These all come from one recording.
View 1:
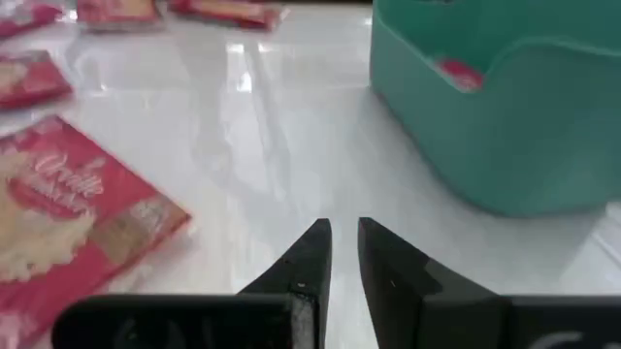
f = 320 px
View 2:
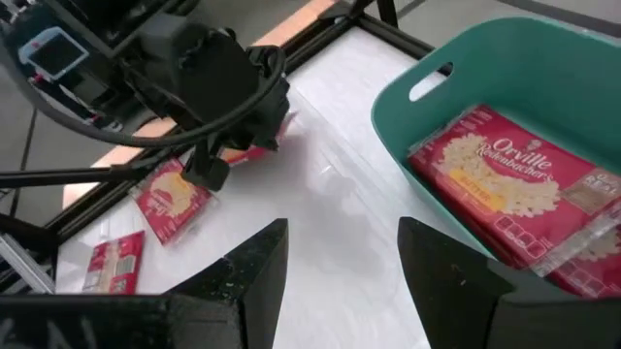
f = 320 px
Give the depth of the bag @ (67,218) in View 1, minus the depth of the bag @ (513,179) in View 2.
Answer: -12.2 cm
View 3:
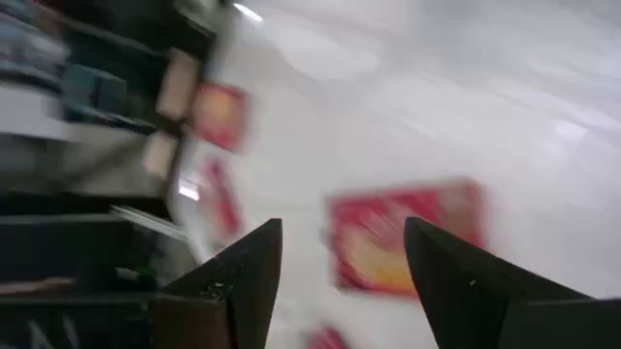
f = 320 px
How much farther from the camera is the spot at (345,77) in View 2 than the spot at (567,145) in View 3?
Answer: 31.1 cm
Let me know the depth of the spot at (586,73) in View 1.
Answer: around 13.8 cm
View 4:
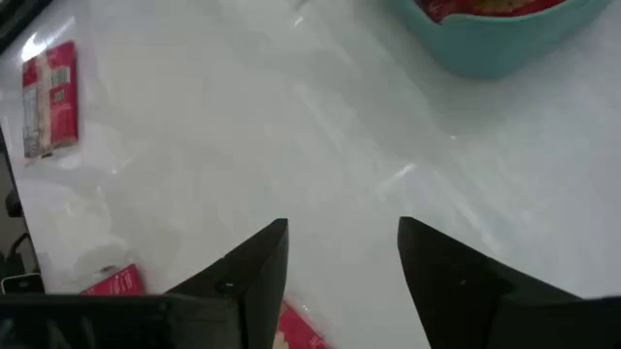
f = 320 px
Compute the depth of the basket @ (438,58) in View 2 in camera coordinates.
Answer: around 32.5 cm
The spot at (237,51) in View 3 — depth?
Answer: around 56.5 cm
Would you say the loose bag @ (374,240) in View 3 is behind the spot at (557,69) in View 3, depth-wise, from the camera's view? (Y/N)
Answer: Y
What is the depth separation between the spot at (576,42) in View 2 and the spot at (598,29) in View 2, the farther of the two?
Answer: around 106.7 cm
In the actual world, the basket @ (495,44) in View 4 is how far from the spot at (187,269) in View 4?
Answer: around 36.0 cm
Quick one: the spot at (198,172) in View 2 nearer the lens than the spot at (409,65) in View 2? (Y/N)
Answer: Y
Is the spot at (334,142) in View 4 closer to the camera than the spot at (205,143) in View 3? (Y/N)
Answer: Y
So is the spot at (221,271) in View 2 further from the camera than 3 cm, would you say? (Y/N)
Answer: Y
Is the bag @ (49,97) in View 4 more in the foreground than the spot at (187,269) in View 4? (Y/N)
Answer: N
